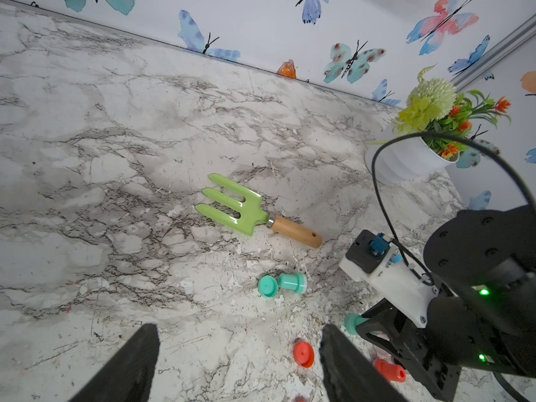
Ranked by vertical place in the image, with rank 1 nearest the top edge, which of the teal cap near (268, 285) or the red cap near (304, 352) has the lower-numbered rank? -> the teal cap
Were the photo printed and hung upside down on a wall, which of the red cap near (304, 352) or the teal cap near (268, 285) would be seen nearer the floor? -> the teal cap
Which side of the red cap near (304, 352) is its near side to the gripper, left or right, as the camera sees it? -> left
